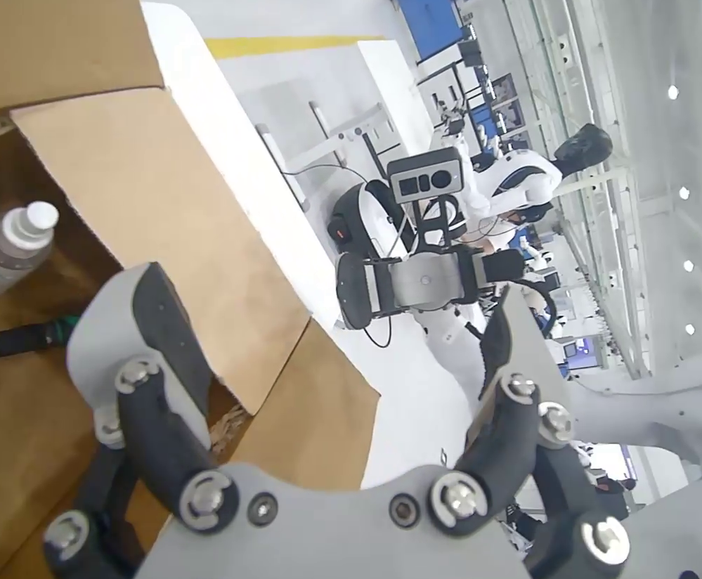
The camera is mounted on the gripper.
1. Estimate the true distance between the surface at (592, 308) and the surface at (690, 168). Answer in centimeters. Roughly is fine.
274 centimeters.
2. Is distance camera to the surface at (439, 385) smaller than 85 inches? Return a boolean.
False
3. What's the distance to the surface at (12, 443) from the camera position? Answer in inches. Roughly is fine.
9 inches.
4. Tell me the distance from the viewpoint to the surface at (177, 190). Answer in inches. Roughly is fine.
9 inches.
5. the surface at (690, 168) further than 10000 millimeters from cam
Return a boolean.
False
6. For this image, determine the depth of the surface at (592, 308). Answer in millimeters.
5584 millimeters.
